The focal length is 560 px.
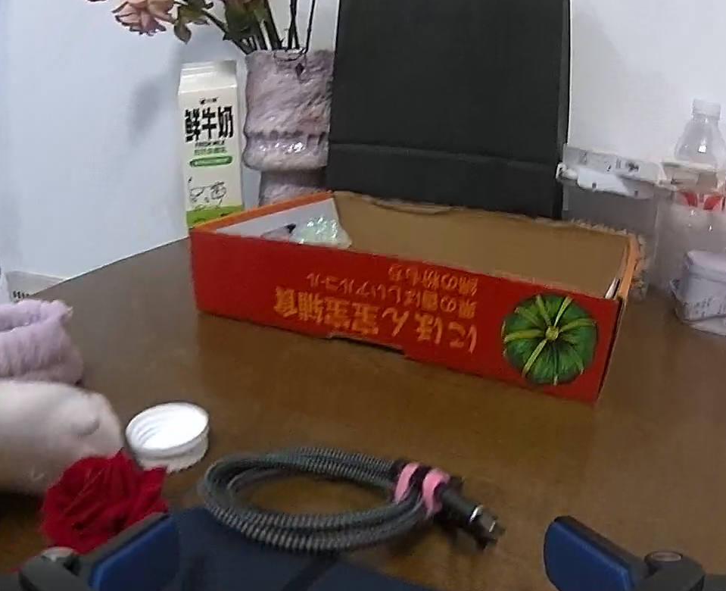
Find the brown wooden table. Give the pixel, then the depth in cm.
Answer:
(702, 447), 27.9 cm

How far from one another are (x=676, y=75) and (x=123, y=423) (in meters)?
0.636

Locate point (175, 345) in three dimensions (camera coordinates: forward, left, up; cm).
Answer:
(39.8, 13.8, -3.4)

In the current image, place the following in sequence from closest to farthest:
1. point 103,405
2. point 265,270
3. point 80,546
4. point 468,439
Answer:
point 80,546 → point 103,405 → point 468,439 → point 265,270

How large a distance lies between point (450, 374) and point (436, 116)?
316mm

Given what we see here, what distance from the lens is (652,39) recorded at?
0.535 m

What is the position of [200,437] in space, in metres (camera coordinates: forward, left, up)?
(0.257, 0.079, -0.067)

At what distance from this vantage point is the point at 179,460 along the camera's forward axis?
0.819ft

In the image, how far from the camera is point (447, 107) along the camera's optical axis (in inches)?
21.92

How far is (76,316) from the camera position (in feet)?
1.499

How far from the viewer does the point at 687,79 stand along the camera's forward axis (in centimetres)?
52.9

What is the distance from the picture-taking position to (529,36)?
19.37 inches

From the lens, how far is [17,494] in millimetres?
224

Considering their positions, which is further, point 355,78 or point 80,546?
point 355,78

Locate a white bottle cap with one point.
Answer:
[166, 433]

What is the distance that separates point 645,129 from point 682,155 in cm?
5.4

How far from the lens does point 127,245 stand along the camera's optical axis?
98.4 centimetres

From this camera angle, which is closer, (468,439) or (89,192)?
(468,439)

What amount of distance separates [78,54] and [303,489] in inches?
40.13

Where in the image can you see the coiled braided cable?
(331,496)
